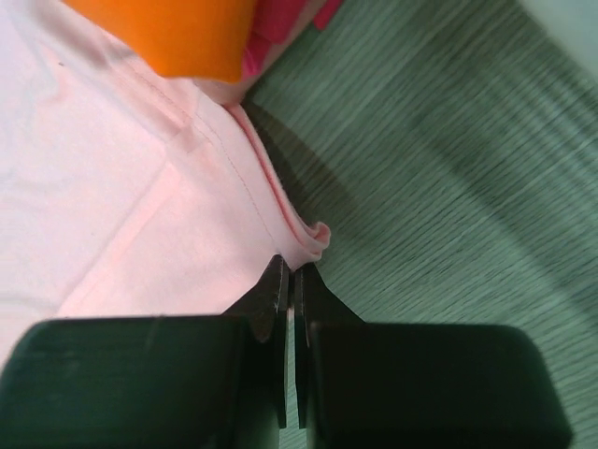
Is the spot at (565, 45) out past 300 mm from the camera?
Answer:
no
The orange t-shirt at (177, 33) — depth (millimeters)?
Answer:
81 mm
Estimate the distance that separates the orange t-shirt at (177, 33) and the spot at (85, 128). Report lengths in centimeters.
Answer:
16.6 cm
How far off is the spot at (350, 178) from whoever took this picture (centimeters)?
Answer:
15.8 cm
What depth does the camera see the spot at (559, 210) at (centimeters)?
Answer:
12.9 cm
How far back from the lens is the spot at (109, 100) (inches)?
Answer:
7.8 in
